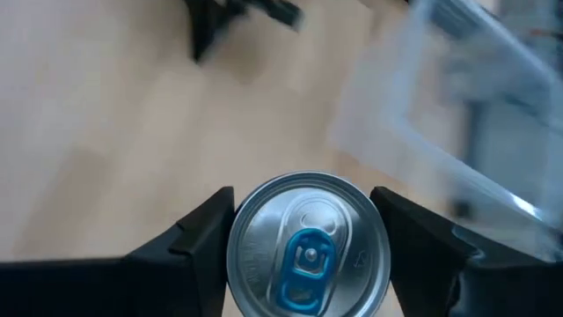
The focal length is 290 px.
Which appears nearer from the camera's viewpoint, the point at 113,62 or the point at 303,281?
the point at 303,281

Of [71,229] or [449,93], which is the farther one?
[449,93]

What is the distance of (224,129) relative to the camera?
0.337 m

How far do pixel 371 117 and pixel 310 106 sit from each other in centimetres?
10.3

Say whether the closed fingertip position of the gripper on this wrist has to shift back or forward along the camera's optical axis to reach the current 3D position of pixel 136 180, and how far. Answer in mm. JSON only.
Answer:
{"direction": "forward", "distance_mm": 185}

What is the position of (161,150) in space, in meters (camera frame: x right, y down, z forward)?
(-0.126, -0.007, 0.307)

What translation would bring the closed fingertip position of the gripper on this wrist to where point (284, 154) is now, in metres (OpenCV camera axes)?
(-0.003, -0.021, 0.252)

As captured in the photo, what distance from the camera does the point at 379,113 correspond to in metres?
0.430

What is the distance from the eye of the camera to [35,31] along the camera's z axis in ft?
0.909

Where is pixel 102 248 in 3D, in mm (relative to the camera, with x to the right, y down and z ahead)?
(-170, 89, 274)

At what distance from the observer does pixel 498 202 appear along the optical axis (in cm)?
29.8

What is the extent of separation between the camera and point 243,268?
0.086m

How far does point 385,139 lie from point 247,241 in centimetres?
38.2

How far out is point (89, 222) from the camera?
0.273 m

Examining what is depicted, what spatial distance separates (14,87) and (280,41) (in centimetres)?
28.9

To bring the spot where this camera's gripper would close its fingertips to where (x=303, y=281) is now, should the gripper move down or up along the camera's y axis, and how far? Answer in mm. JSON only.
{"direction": "down", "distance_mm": 19}

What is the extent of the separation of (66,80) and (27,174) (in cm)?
9.7

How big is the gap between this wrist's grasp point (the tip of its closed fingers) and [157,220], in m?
0.236

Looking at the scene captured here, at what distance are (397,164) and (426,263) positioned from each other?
1.239ft

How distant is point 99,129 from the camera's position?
0.287 metres

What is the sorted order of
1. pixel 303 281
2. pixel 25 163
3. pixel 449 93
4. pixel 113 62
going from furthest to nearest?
pixel 449 93
pixel 113 62
pixel 25 163
pixel 303 281

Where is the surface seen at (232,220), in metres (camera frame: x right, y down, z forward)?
(-0.015, 0.020, 0.091)

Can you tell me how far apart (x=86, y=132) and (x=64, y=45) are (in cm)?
9.1

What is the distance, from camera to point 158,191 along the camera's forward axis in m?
0.300

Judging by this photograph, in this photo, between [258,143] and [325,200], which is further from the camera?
[258,143]

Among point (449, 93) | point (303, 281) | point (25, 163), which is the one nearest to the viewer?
point (303, 281)

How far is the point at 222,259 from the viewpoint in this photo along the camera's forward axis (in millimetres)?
84
